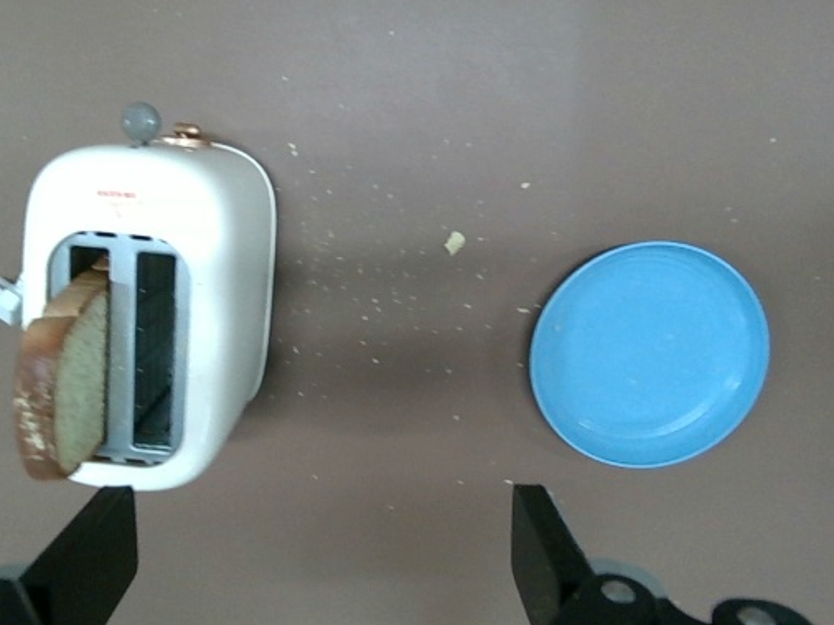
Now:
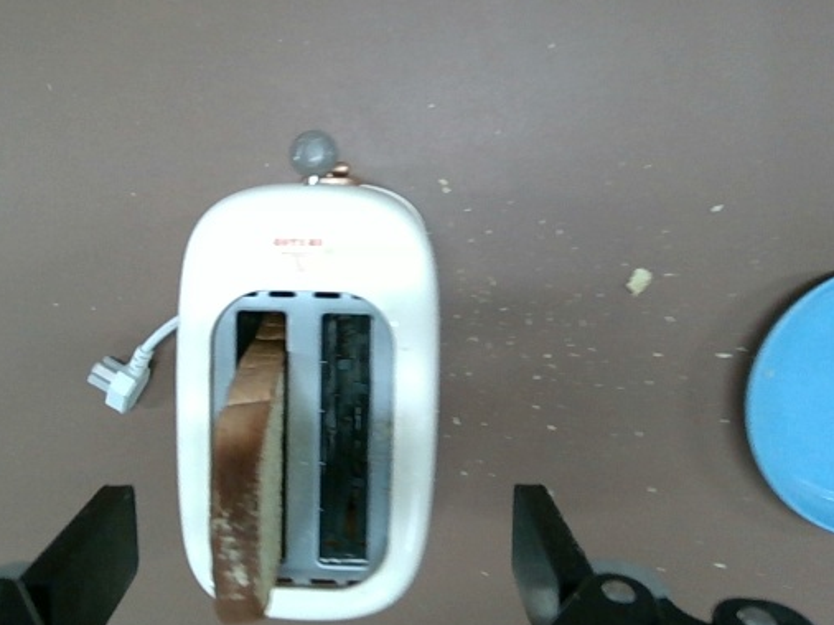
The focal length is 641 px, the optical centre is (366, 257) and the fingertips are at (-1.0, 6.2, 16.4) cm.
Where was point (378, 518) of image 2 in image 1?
[178, 416]
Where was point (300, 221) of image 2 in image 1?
[120, 177]
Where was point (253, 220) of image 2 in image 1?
[82, 173]
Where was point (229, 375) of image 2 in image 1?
[63, 296]
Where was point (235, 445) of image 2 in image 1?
[36, 346]
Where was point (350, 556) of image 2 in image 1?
[159, 443]
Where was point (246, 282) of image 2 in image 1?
[76, 223]
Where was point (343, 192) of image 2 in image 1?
[158, 155]
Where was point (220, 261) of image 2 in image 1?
[55, 204]
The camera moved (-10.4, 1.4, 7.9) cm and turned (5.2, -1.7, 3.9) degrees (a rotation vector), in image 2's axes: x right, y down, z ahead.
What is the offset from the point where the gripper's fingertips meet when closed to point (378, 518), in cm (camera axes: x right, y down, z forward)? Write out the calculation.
Same point in image 1: (178, 416)
Lens distortion: small
Without the rotation = (178, 416) rotated by (-5.2, 1.7, -3.9) degrees = (207, 490)
Shift in x = 207 - 378 = -171 px
Pixels from centre = 207 - 366 = -159 px
Depth = (focal length * move right - pixels from centre * move ahead) / shift = (641 * (-10.4) - (-159) * 7.9) / (-171) = (-6666.4 - (-1256.1)) / (-171) = -5410.3 / (-171) = 31.6 cm
Right of the camera = (x - centre x) * depth / focal length = (378 - 366) * 31.6 / 641 = 0.6 cm
Down from the camera = (y - centre y) * depth / focal length = (518 - 257) * 31.6 / 641 = 12.9 cm
From the fingertips = (right, down, depth) - fingertips = (0.6, 12.9, 31.6) - (-1.0, 6.2, 16.4) = (1.6, 6.7, 15.2) cm
Would the fingertips close on that exact spot? no
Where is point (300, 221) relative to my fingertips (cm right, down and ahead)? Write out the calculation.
Same point in image 1: (120, 177)
Lens distortion: small
Without the rotation = (120, 177) rotated by (-5.2, 1.7, -3.9) degrees = (140, 252)
Shift in x = 140 - 300 = -160 px
Pixels from centre = 140 - 366 = -226 px
Depth = (focal length * move right - pixels from centre * move ahead) / shift = (641 * (-10.4) - (-226) * 7.9) / (-160) = (-6666.4 - (-1785.4)) / (-160) = -4881 / (-160) = 30.5 cm
Right of the camera = (x - centre x) * depth / focal length = (300 - 366) * 30.5 / 641 = -3.1 cm
Down from the camera = (y - centre y) * depth / focal length = (221 - 257) * 30.5 / 641 = -1.7 cm
From the fingertips = (right, down, depth) - fingertips = (-3.1, -1.7, 30.5) - (-1.0, 6.2, 16.4) = (-2.1, -7.9, 14.1) cm
Would the fingertips close on that exact spot? no
